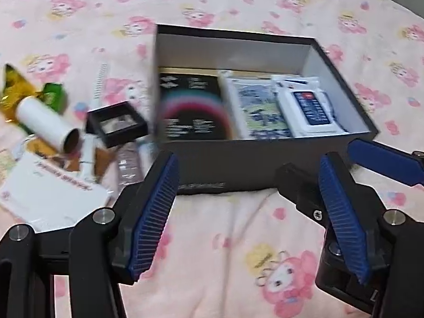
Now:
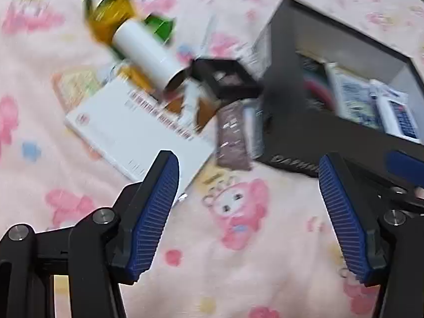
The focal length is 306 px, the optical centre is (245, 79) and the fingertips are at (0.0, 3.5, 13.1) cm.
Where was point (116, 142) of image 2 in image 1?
[31, 208]
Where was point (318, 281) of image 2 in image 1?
[234, 293]
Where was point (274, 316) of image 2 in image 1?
out of view
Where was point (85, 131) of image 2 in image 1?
[8, 205]
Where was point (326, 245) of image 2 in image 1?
[237, 259]
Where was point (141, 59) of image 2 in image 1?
[41, 131]
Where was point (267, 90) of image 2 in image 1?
[152, 124]
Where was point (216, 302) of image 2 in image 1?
out of view
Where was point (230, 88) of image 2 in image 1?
[116, 133]
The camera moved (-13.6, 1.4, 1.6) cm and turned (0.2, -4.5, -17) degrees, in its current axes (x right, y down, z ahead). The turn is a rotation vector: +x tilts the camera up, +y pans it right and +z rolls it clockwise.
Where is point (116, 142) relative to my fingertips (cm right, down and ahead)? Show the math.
Same point in image 1: (31, 208)
Lens distortion: too large to triangulate
Estimated depth ~ 27.7 cm
Right of the camera ~ -12.7 cm
Down from the camera ~ 6.1 cm
From the fingertips = (right, down, depth) - fingertips = (-12.7, 6.1, 27.7) - (0.0, 3.5, 13.1) = (-12.7, 2.6, 14.6) cm
Would closing now pinch that exact spot? no
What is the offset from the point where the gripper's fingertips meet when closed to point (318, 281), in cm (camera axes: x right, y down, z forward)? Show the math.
Same point in image 1: (234, 293)
Lens distortion: too large to triangulate
Estimated depth ~ 26.3 cm
Right of the camera ~ 7.7 cm
Down from the camera ~ 21.1 cm
From the fingertips = (right, down, depth) - fingertips = (7.7, 21.1, 26.3) - (0.0, 3.5, 13.1) = (7.7, 17.6, 13.2) cm
Would closing now pinch that exact spot? no
